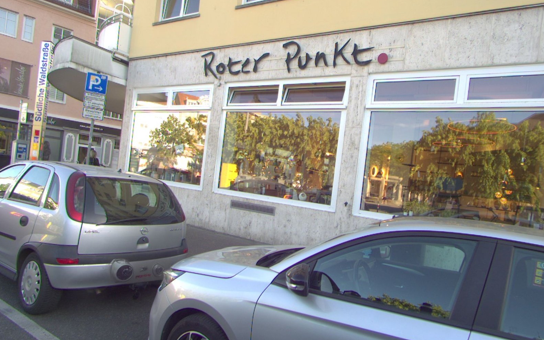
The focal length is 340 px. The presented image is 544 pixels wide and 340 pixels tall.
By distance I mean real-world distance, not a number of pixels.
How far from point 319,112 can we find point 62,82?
904 cm

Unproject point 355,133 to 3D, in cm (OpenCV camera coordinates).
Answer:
(161, -68, 640)

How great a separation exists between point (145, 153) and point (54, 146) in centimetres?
1793

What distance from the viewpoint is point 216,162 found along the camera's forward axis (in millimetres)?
8293

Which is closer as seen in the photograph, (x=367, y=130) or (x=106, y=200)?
(x=106, y=200)

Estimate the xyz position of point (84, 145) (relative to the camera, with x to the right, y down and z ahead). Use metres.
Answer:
(-13.66, -1.66, 25.82)

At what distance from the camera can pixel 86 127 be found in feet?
84.0

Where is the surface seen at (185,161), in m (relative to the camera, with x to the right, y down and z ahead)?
(-2.31, -0.22, 9.25)

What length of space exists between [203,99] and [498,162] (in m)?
12.5

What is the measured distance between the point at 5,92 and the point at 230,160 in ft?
72.6

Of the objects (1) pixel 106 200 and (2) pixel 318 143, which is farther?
(2) pixel 318 143

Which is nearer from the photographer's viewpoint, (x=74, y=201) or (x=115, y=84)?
(x=74, y=201)

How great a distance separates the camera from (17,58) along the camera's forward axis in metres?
23.5

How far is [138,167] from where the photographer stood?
1069cm

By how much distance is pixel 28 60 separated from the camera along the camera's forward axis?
23787mm

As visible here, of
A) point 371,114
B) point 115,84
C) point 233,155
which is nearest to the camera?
point 371,114

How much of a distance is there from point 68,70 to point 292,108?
666 cm

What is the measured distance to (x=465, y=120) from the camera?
20.4ft

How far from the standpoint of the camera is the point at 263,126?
17211 millimetres

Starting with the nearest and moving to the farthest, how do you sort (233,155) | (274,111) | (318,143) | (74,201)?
(74,201), (274,111), (233,155), (318,143)

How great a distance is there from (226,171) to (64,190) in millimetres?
5292

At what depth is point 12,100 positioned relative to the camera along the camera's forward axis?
76.6 feet

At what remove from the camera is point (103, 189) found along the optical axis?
3626mm
